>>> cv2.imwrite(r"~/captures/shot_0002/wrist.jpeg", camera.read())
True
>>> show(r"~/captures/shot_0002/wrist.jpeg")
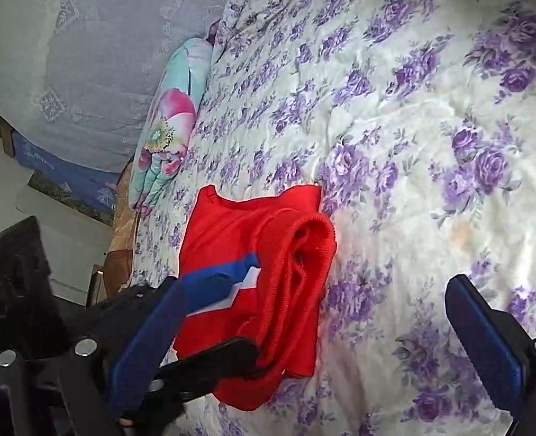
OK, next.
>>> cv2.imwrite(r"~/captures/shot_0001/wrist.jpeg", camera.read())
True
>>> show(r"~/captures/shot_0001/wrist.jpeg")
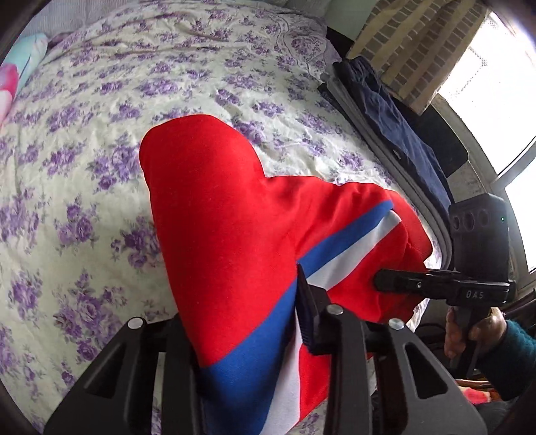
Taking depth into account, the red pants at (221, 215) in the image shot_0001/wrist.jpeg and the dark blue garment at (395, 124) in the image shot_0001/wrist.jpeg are 466 mm apart.
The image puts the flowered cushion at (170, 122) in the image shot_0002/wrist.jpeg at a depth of 752 mm.
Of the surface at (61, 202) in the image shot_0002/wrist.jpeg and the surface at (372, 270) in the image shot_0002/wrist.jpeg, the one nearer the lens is the surface at (372, 270) in the image shot_0002/wrist.jpeg.
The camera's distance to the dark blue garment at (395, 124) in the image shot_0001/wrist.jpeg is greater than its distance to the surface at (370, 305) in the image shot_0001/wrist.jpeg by 211 mm.
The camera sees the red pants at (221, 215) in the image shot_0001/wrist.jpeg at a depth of 83 mm.
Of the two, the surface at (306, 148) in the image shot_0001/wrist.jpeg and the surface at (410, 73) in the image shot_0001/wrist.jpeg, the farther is the surface at (410, 73) in the image shot_0001/wrist.jpeg.
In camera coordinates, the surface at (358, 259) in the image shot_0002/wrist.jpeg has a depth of 193 mm.
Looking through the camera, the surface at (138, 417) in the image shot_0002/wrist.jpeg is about 108 mm away.
